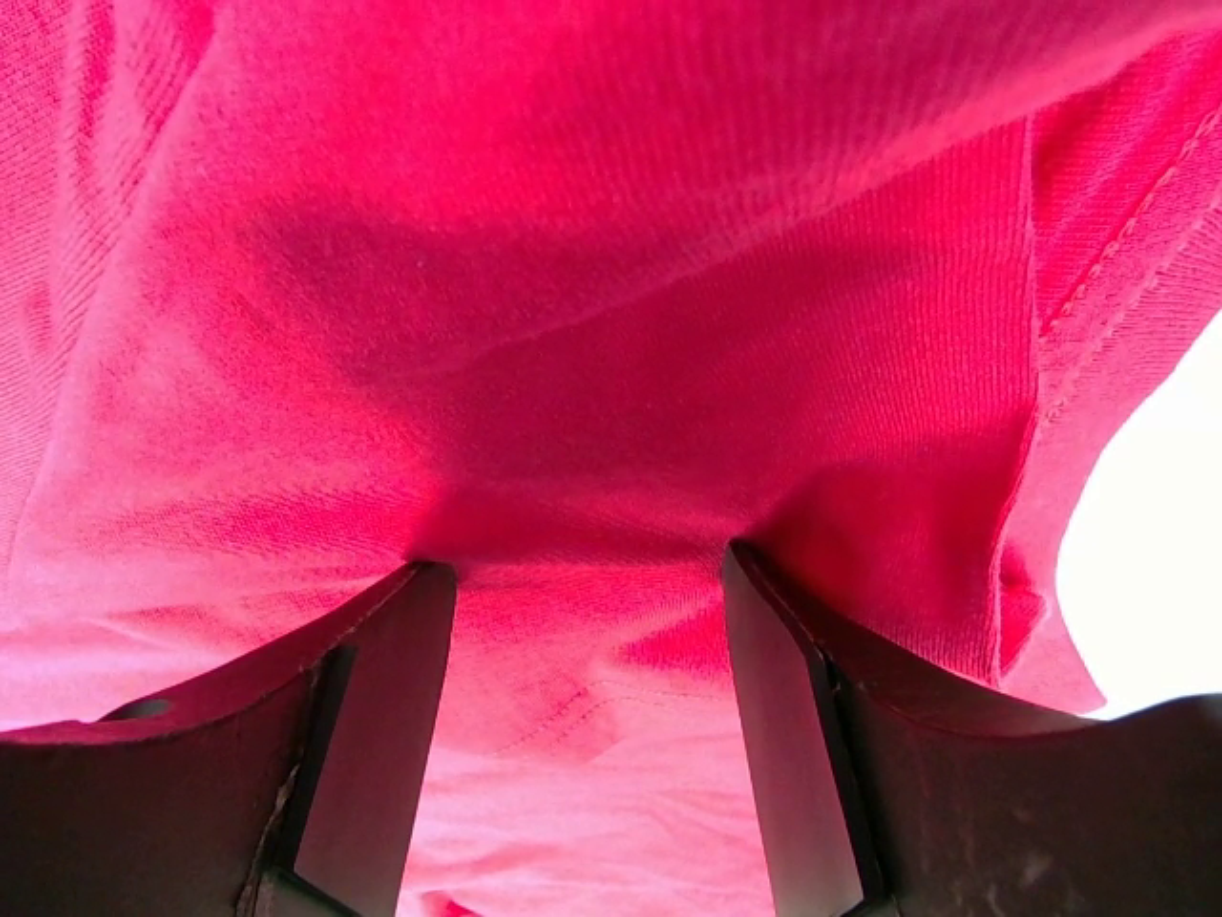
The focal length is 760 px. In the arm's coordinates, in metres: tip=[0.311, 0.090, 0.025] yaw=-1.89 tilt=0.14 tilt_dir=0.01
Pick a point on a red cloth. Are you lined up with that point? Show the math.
Red cloth: at (548, 297)
Spot straight below the gripper: (588, 561)
Offset right in the image ≈ -0.003 m
Offset up in the image ≈ 0.065 m
Image right, in the arm's axes = (cos(yaw), sin(yaw)) = (cos(-1.89), sin(-1.89)) = (-0.314, -0.949)
Image up, in the arm's axes = (-sin(yaw), cos(yaw)) = (0.949, -0.314)
Move = offset right × image right + offset up × image up = -0.003 × (-0.314, -0.949) + 0.065 × (0.949, -0.314) = (0.063, -0.018) m
Target = tip + move = (0.311, 0.090) + (0.063, -0.018) = (0.374, 0.072) m
Length of the move = √(0.063² + (-0.018)²) = 0.066 m
Lined up (within 0.02 m)? 0.066 ≥ 0.02, so no
